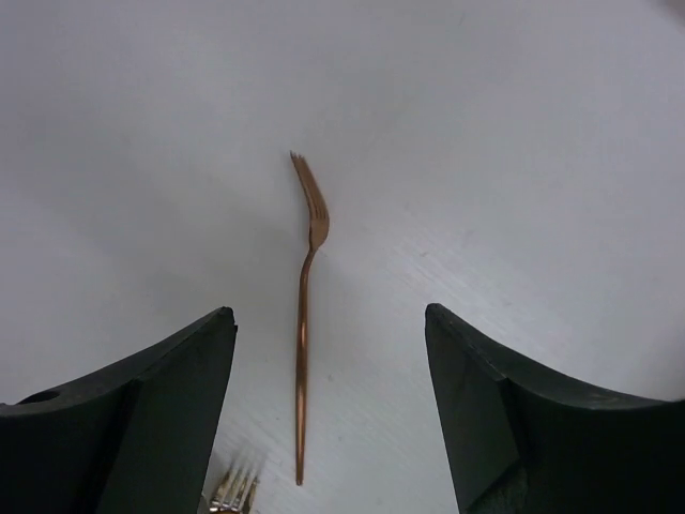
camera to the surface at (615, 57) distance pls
~271 mm

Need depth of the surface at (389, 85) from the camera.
~270 mm

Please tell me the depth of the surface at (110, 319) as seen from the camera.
~270 mm

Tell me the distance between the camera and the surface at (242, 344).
~271 mm

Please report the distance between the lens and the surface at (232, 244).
~270 mm

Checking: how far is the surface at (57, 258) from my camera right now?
~269 mm

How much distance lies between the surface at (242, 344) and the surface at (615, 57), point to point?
~305 mm

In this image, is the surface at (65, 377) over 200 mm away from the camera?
yes

